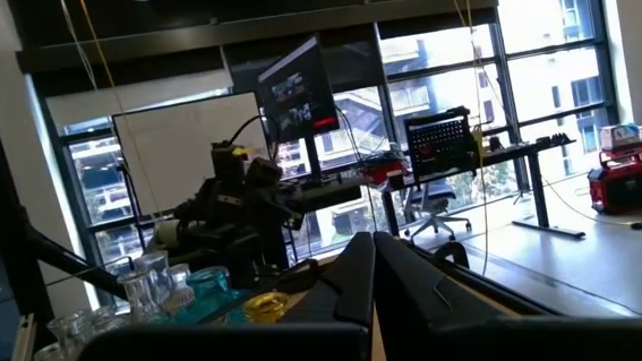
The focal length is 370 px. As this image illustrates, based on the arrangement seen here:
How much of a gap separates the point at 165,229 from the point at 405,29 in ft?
9.559

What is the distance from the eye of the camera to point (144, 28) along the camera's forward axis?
296.4 cm

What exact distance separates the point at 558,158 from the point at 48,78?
4.743 metres

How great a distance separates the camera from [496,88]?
3587 mm

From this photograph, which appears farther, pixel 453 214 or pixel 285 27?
pixel 453 214

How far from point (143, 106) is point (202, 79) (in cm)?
52.7

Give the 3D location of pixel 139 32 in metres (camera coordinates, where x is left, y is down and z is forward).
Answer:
(1.425, -1.169, 2.960)

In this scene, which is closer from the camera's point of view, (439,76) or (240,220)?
(240,220)

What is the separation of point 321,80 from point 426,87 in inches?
95.86

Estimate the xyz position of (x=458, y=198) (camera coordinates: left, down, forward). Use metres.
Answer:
(-1.346, 0.178, 3.547)

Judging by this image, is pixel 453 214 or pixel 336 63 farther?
pixel 453 214

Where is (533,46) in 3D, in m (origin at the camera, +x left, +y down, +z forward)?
(-2.194, -1.377, 3.674)

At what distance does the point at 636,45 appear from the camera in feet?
11.582

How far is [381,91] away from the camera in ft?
10.862

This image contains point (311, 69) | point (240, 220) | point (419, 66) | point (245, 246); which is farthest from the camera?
point (419, 66)

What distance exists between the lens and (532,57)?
3.678 metres

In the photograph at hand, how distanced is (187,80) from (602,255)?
3.408m

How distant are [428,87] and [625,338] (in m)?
3.660

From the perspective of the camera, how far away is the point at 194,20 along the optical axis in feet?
9.868

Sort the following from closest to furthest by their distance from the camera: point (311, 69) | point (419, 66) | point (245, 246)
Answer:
point (245, 246), point (311, 69), point (419, 66)

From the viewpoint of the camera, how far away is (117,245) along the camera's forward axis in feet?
10.467

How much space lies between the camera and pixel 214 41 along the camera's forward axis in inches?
119.46

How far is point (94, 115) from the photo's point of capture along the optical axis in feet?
9.974
